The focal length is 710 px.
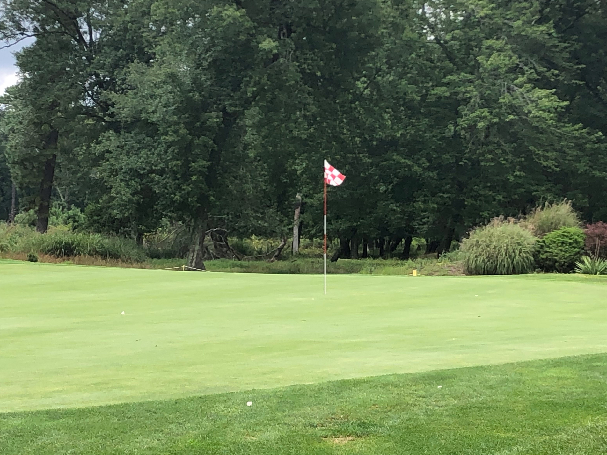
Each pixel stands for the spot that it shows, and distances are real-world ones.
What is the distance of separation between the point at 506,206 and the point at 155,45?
16.8 meters

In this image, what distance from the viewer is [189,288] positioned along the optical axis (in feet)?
42.1

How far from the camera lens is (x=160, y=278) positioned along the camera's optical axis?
49.0 ft

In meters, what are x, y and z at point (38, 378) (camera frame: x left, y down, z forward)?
(2.07, 1.17, 5.52)

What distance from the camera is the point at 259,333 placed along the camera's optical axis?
7.65 m

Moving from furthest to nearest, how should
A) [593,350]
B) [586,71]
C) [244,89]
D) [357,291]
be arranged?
[586,71] > [244,89] > [357,291] > [593,350]

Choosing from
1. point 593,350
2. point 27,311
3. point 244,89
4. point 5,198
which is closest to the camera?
point 593,350

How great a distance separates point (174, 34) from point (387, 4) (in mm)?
8483

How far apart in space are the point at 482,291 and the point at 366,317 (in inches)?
150

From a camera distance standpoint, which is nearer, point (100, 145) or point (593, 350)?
point (593, 350)

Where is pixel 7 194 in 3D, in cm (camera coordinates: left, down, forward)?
(2932, -331, 6954)

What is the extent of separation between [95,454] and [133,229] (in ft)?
92.3

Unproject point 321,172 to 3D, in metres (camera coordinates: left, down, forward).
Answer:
(-0.80, -2.40, 30.92)

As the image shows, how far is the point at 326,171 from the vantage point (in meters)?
13.9

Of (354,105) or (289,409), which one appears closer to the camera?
(289,409)

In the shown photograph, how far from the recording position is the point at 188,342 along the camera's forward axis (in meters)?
7.09

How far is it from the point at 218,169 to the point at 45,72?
10.5 meters

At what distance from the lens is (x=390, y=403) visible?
4618 mm

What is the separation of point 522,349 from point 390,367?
5.21 ft

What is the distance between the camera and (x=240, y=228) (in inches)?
1325

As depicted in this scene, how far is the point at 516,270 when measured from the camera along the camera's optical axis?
18.3 m

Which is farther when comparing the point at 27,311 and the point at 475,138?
the point at 475,138

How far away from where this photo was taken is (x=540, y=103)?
89.9ft
